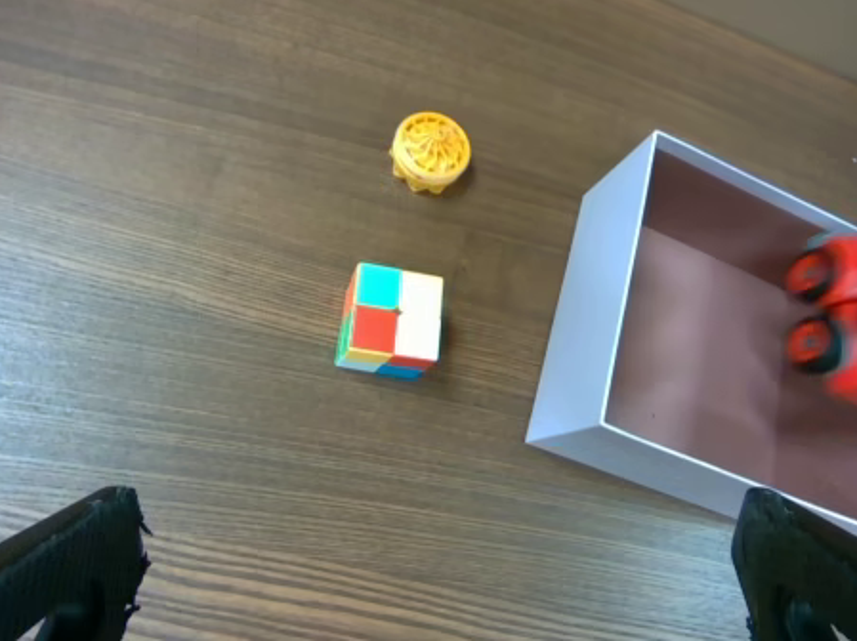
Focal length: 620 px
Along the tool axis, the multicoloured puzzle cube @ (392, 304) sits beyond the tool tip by 23.2 cm.
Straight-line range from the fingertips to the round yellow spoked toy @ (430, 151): 33.8 cm.
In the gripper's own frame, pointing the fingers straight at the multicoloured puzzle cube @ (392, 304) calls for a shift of 2.7 cm left and 7.9 cm down.
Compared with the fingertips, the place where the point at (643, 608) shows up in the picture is lower.
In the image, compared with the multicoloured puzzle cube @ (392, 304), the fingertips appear lower.
